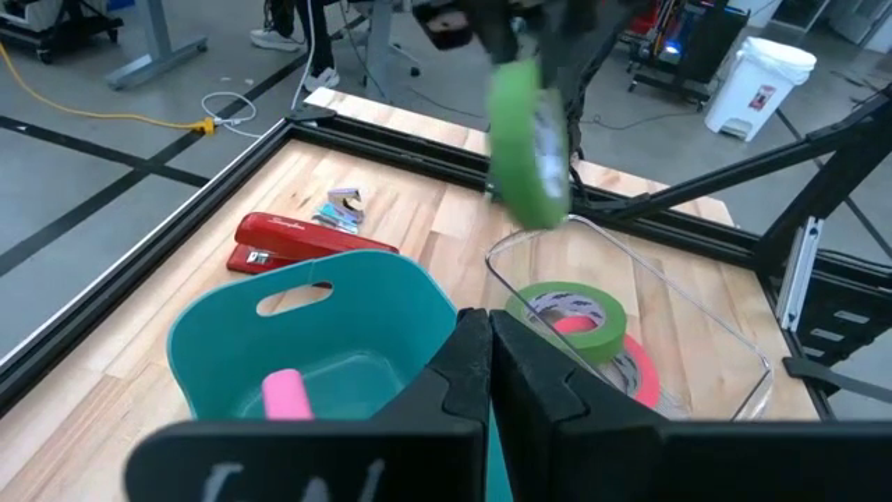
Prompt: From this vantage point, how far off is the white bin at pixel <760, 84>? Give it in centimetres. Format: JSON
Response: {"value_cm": 310.5}

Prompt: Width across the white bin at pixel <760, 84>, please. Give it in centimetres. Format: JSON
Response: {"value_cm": 42.7}

